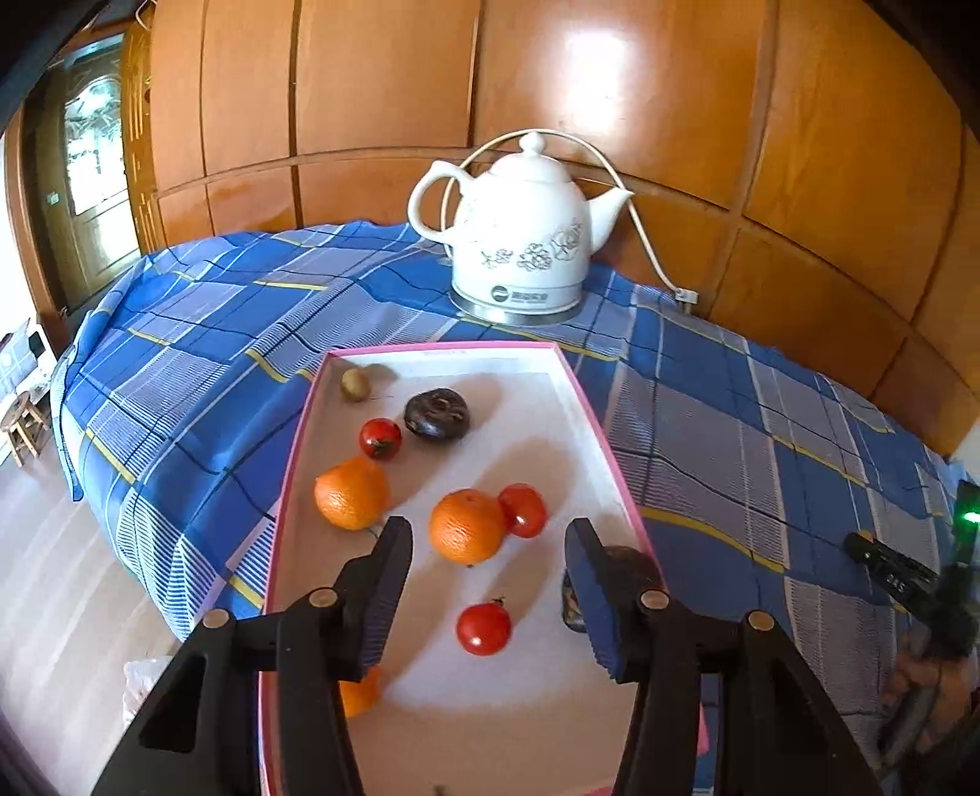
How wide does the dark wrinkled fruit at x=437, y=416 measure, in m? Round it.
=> 0.04 m.
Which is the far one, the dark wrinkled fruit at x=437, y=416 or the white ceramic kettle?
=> The white ceramic kettle.
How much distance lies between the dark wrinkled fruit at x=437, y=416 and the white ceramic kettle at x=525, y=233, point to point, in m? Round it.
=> 0.20 m.
